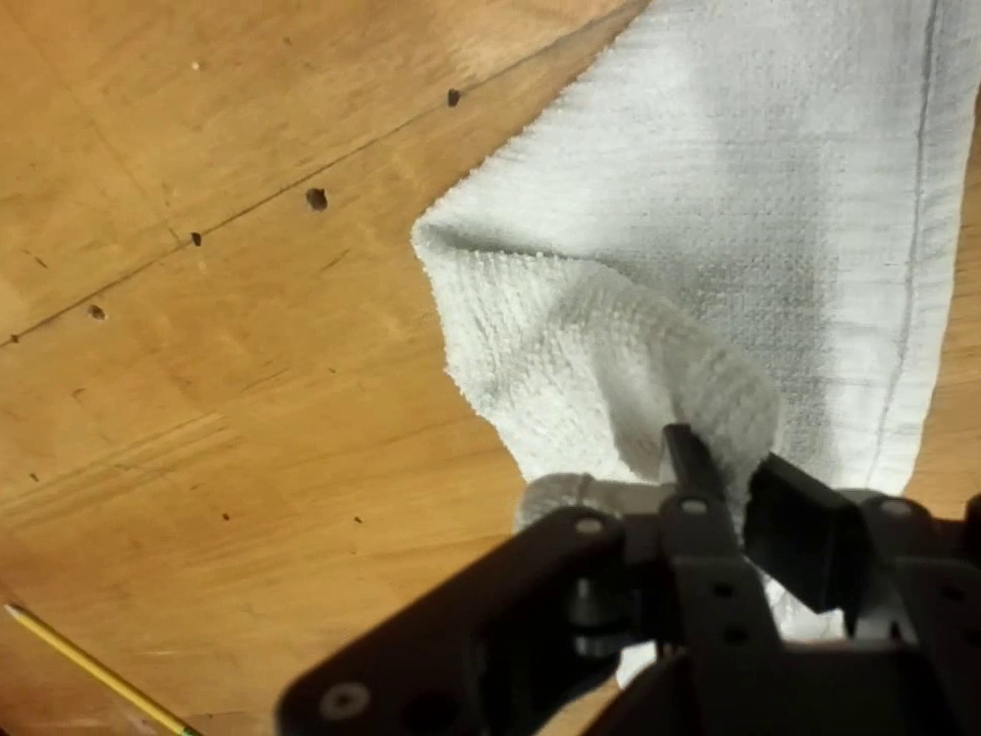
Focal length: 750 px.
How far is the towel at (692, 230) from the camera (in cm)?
25.9
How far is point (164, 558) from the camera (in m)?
0.480
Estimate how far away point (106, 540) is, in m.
0.488
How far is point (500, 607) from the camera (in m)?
0.100
